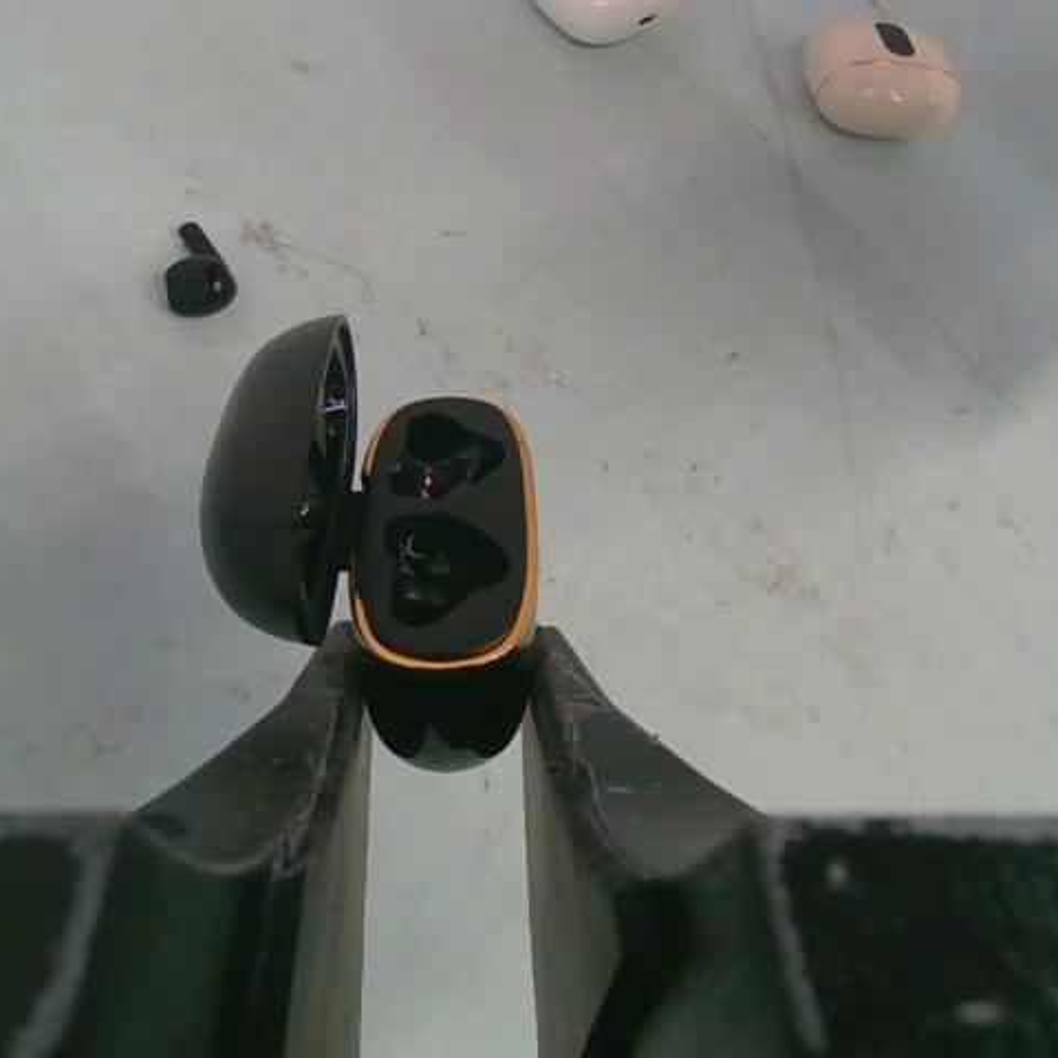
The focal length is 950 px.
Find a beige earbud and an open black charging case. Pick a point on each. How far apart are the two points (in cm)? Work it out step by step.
Beige earbud: pixel (884, 73), depth ≈ 32.1 cm
Open black charging case: pixel (439, 541), depth ≈ 11.8 cm
Gap in the image plane ≈ 21.4 cm
Depth gap = 32.1 − 11.8 = 20.3 cm
Total distance = √(gap in the image plane² + depth gap²) = √(21.4² + 20.3²) = 29.5 cm
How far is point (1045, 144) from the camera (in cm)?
36.3
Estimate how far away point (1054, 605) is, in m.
0.267
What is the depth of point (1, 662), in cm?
20.0
